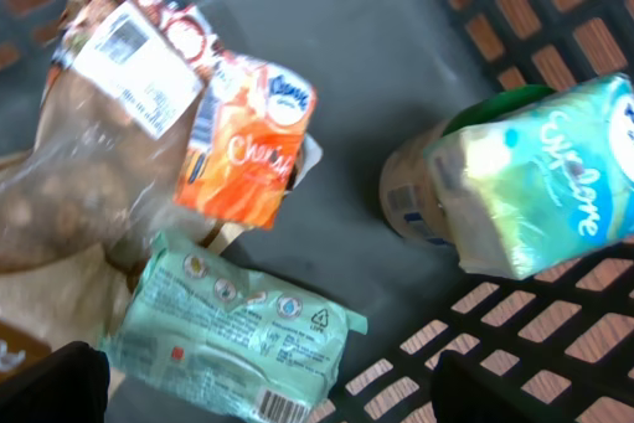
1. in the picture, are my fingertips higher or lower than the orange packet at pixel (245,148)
In the picture, the fingertips appear lower than the orange packet at pixel (245,148).
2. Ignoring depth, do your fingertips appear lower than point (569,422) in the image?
No.
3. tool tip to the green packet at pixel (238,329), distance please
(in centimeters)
Close to 10.4cm.
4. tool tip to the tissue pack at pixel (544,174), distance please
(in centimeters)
Close to 11.0cm.
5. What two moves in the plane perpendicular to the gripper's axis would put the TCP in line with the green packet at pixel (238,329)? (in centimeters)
You'd move 1.3cm to the left and 6.1cm down.
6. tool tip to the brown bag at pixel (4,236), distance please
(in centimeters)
Close to 14.2cm.
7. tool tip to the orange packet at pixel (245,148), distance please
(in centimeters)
Close to 10.6cm.
